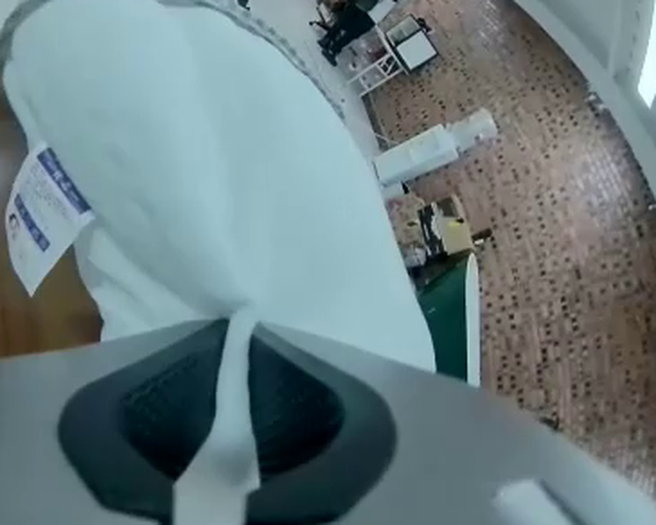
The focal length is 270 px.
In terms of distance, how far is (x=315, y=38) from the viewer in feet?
9.407

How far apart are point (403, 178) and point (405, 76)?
1.552 meters

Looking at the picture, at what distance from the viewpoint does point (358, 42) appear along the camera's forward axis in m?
3.177

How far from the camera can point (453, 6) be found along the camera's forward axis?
2771 mm

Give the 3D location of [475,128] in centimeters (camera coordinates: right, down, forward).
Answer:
(154.0, -120.8, 253.2)

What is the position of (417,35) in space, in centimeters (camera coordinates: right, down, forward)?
(130.3, -260.0, 270.1)

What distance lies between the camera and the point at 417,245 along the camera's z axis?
274.0 centimetres

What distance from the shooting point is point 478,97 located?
2.790 metres

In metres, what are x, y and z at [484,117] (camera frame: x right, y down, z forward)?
(1.637, -1.293, 2.473)

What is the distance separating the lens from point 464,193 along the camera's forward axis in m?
2.933

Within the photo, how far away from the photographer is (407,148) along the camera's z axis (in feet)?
9.304

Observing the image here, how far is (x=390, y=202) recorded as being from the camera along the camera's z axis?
9.668ft

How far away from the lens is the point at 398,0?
2.550 metres
